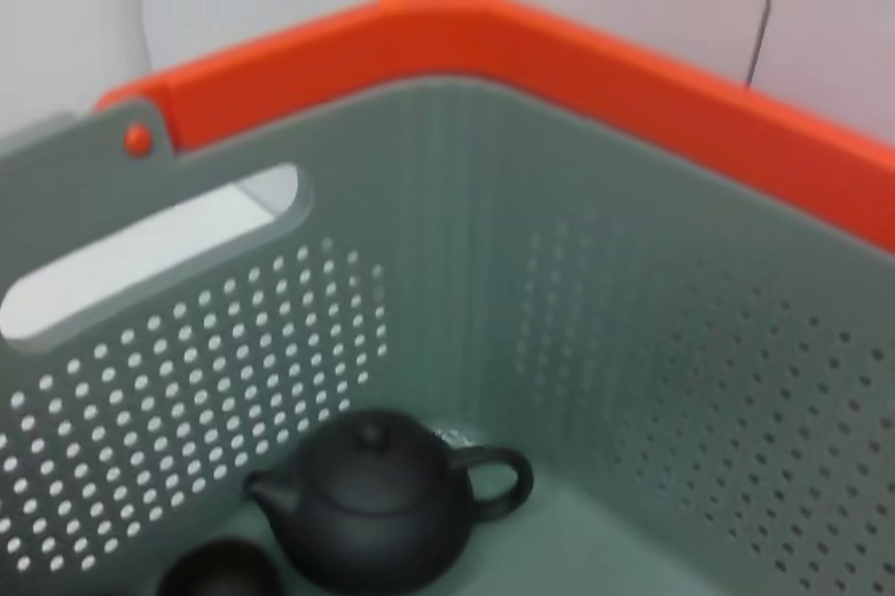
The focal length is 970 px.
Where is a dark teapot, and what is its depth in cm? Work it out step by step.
Pixel: (371, 510)
Edge pixels: (345, 417), (447, 567)
Span in the image = sqrt((447 - 345)^2 + (567 - 417)^2) = 181 px
Real span ≈ 7.4 cm
Distance from the camera = focal length * real span / span in the image = 970 * 7.4 / 181 = 39.7 cm
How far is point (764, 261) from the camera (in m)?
0.301
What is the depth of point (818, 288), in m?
0.292
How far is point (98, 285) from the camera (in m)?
0.543
